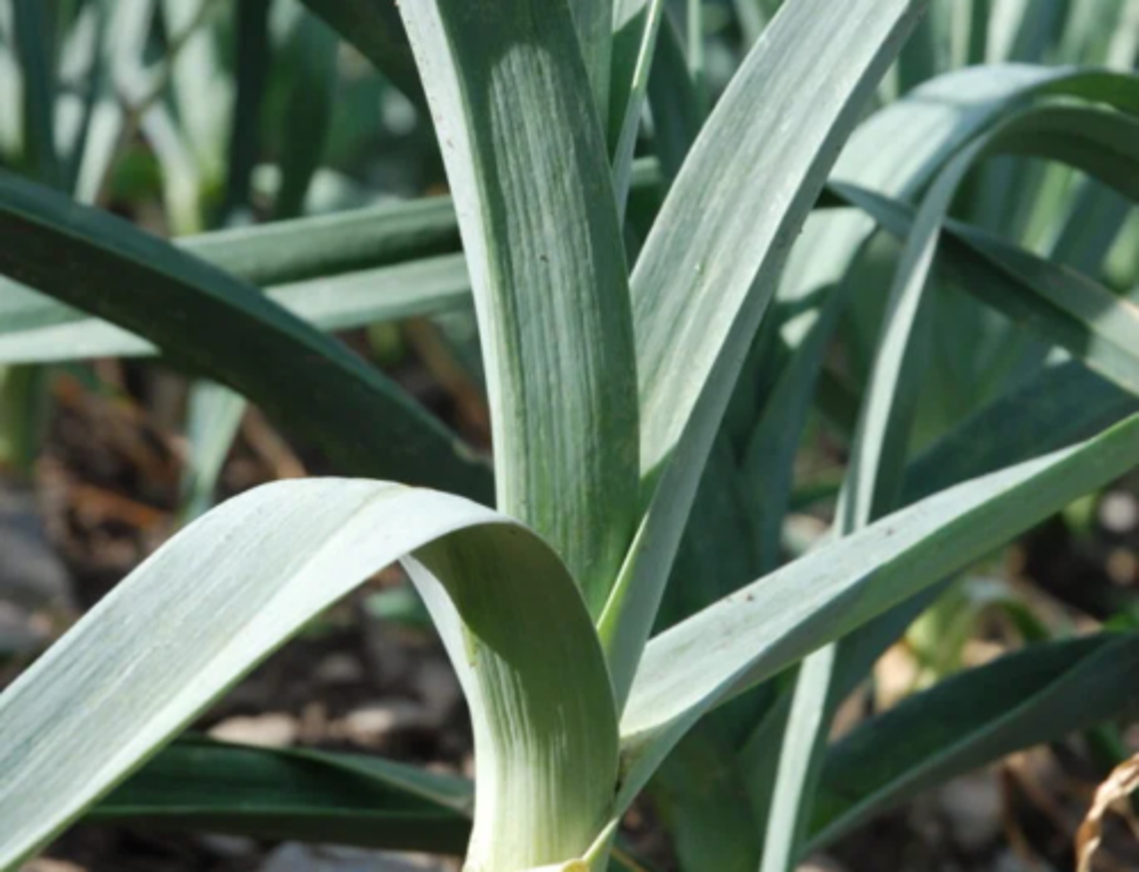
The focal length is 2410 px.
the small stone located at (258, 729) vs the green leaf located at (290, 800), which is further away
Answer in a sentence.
The small stone is further.

